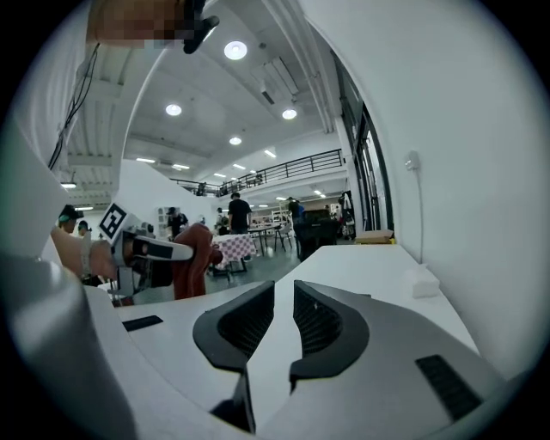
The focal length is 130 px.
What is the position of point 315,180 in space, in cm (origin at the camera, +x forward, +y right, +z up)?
(538.2, 150.7, 158.6)

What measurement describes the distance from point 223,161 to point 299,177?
399.1 cm

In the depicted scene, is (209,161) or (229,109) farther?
(209,161)

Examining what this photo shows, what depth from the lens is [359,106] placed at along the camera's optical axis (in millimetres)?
1644

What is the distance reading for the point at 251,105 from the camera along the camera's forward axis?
151.91 inches

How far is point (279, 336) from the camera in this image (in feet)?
0.816

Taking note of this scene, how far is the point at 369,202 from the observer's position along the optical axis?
3122 millimetres

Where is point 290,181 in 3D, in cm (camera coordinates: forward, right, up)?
(594.1, 43.0, 164.1)

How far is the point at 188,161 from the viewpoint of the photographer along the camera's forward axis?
5846 millimetres

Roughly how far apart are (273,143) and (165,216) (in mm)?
5425

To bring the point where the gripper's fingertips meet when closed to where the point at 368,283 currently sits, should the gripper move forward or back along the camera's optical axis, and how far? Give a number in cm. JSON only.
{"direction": "forward", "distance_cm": 30.6}

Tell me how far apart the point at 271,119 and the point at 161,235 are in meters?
6.243

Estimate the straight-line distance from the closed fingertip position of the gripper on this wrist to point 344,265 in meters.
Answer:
0.656

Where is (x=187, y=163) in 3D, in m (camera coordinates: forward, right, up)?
(5.836, -5.025, 2.867)

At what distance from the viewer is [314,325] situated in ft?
0.234

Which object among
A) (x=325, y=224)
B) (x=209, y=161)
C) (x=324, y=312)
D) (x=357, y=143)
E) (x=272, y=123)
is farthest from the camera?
(x=209, y=161)

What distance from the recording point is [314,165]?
5.373 m

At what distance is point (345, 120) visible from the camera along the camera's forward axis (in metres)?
3.855

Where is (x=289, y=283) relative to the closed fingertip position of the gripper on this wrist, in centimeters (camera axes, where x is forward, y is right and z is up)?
(41.3, 4.3, -23.2)

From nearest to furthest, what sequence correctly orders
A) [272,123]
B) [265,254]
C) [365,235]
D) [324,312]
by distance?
1. [324,312]
2. [365,235]
3. [265,254]
4. [272,123]

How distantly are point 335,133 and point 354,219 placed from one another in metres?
3.766

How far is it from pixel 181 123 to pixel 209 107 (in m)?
1.354

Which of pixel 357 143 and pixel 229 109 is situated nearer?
pixel 357 143

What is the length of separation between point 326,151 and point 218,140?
5.012 m

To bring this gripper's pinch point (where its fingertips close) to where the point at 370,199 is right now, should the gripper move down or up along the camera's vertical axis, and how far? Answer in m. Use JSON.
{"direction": "up", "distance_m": 0.468}

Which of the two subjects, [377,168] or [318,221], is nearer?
[318,221]

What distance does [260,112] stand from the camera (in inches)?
167.78
